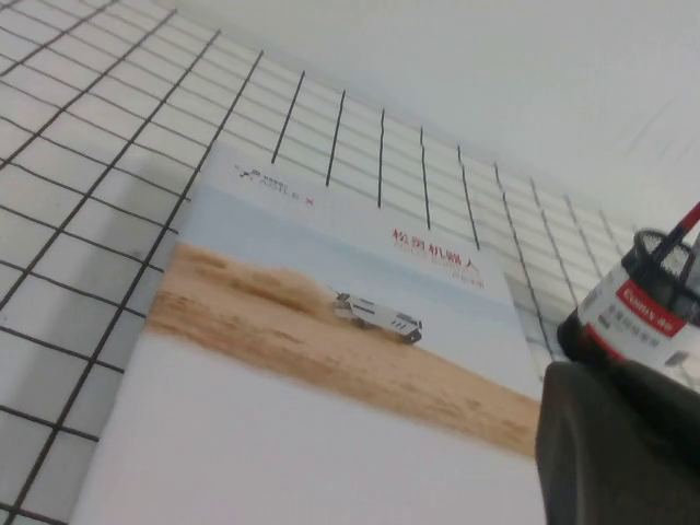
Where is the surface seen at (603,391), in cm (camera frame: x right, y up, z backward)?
(3.8, -1.8, -9.9)

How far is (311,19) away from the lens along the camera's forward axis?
698 mm

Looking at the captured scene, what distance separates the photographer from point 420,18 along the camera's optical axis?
2.262ft

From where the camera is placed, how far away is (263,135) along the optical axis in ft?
1.879

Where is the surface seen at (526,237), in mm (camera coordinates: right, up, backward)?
(177, 33, -641)

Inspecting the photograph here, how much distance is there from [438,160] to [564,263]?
6.67 inches

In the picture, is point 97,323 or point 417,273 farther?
point 417,273

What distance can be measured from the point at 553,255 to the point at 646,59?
0.247m

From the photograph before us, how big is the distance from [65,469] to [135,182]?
0.220 m

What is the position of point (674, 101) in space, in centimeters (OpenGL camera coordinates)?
(35.9, 18.5, -72.5)

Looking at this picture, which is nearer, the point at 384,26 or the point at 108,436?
the point at 108,436

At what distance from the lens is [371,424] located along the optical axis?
293 millimetres

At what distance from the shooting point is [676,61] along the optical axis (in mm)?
700

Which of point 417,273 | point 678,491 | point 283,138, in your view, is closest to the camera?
point 678,491

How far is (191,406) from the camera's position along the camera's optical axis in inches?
10.17

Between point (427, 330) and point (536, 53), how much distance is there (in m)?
0.456

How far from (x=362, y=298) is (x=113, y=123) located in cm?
24.8

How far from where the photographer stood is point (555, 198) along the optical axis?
2.485ft

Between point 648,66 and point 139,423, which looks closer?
point 139,423

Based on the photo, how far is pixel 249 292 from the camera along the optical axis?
0.325 metres

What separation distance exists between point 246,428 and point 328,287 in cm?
11.3

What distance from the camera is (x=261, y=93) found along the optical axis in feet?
2.095

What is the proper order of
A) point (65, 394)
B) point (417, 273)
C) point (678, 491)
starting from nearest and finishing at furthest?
point (678, 491) < point (65, 394) < point (417, 273)
